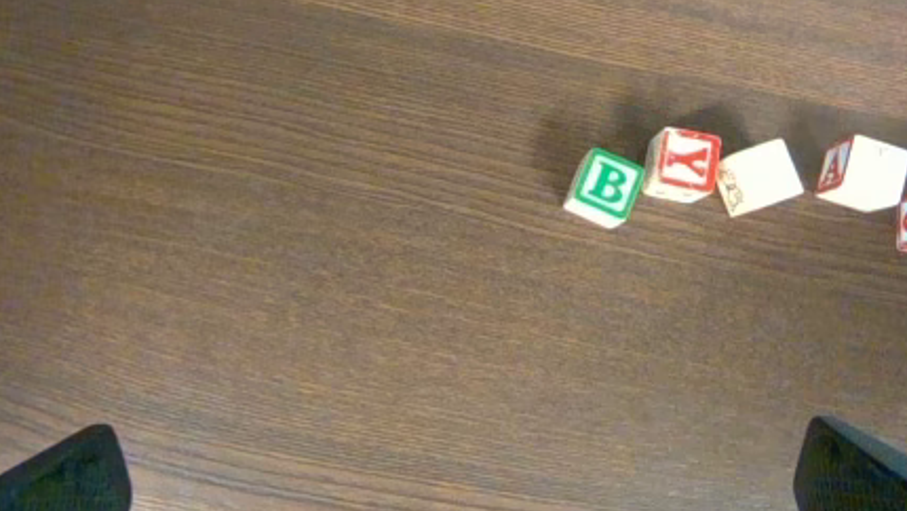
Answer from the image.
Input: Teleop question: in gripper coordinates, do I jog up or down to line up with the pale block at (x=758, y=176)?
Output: Go down.
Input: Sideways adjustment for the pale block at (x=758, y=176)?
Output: 14.9 centimeters to the right, more or less.
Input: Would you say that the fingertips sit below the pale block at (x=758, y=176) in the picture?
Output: Yes.
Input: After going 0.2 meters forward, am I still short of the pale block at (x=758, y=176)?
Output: yes
